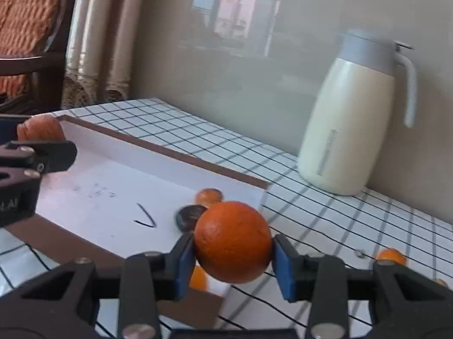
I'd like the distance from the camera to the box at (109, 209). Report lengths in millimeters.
I'd say 345 mm.
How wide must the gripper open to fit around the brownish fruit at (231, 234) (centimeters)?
About 3.3 cm, judging by the image.
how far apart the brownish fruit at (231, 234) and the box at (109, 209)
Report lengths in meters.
I get 0.257 m.
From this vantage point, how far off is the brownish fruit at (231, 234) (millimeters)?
Looks like 132 mm.
